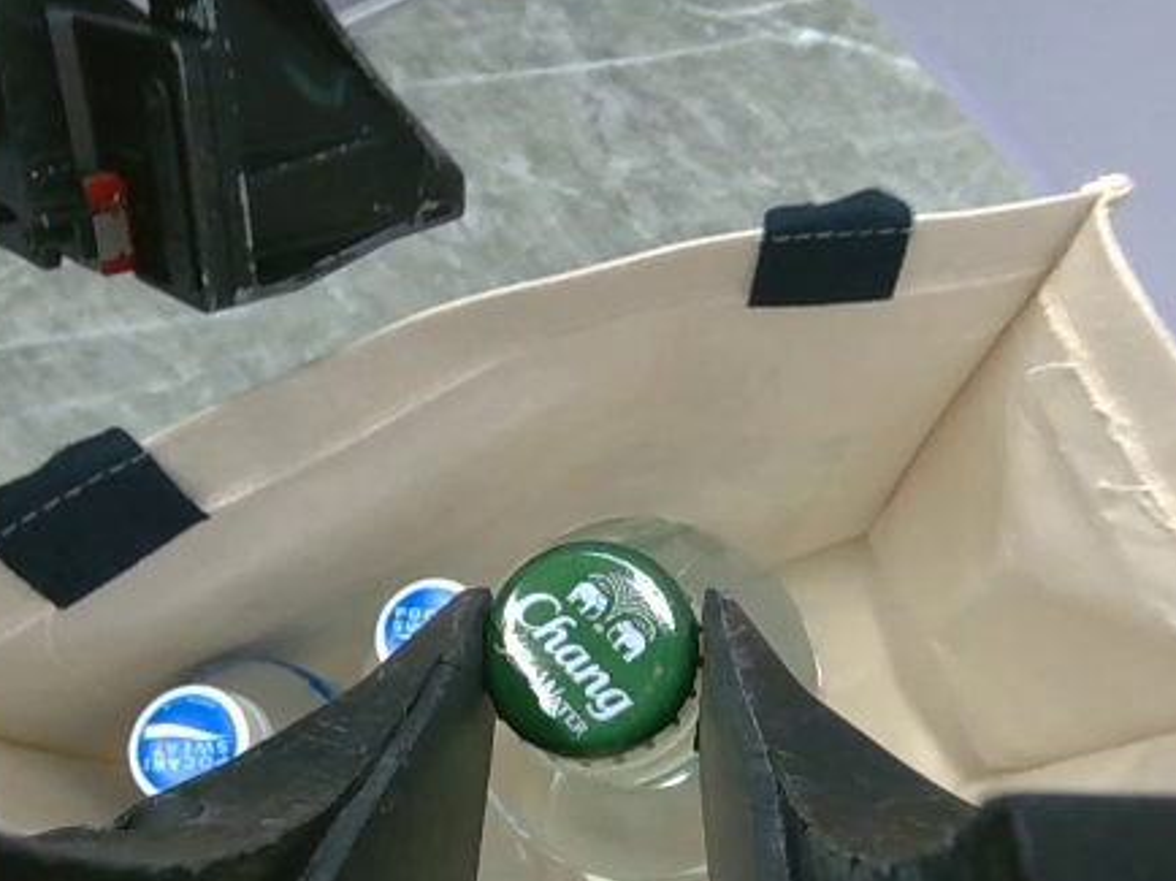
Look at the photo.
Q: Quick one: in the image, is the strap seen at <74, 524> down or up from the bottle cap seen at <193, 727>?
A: Up.
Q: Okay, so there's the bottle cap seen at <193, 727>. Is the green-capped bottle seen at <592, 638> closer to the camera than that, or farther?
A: Closer.
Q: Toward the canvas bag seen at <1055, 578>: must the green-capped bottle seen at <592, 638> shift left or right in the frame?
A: Right.
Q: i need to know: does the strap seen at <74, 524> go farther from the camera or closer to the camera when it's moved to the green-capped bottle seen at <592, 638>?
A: Closer.
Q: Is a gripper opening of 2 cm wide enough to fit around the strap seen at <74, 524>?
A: No.
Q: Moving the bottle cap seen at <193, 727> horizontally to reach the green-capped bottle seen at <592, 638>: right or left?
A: Right.
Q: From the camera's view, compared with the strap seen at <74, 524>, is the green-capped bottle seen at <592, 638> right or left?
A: Right.
